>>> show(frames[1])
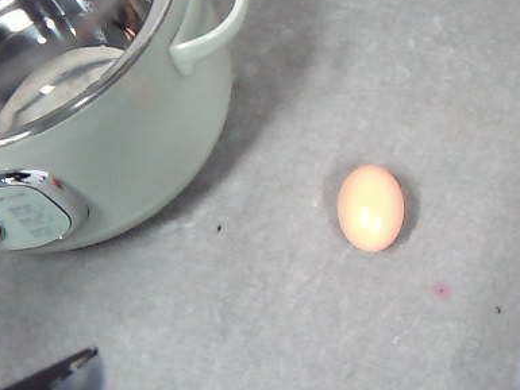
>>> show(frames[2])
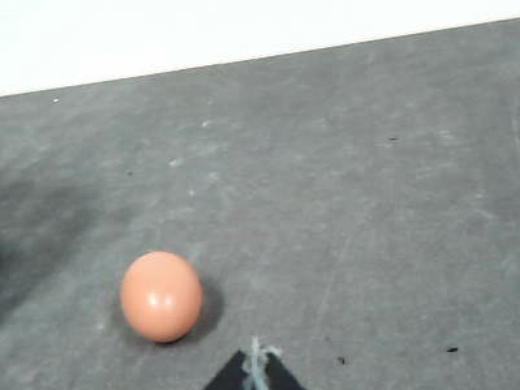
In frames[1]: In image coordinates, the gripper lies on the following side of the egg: left.
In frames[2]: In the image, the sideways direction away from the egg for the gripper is right.
